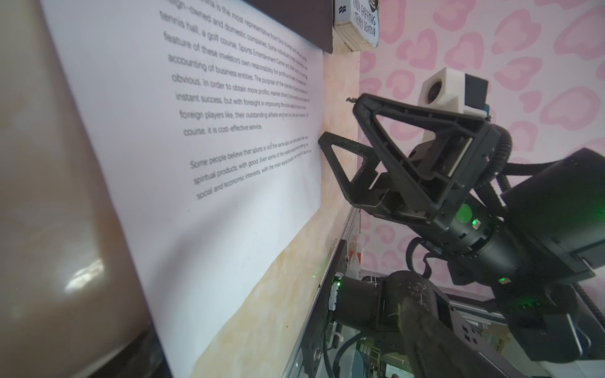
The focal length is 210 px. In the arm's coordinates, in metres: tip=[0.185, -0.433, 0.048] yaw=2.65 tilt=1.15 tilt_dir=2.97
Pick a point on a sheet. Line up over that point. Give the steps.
Sheet: pixel (196, 83)
Going straight down, the gripper lands at: (217, 284)
Gap right in the picture ≈ -0.005 m
Gap up in the picture ≈ 0.092 m
Picture right, in the arm's axes = (cos(yaw), sin(yaw)) = (cos(2.65), sin(2.65)) = (-0.882, 0.472)
Picture up, in the arm's axes = (-sin(yaw), cos(yaw)) = (-0.472, -0.882)
Move = gap right * picture right + gap up * picture up = -0.005 * (-0.882, 0.472) + 0.092 * (-0.472, -0.882) = (-0.039, -0.084) m
Goal = tip + move = (0.185, -0.433) + (-0.039, -0.084) = (0.146, -0.517) m
Distance to move = sqrt((-0.039)^2 + (-0.084)^2) = 0.093 m
Lined up before the move (within 0.02 m)? 0.093 >= 0.02, so no
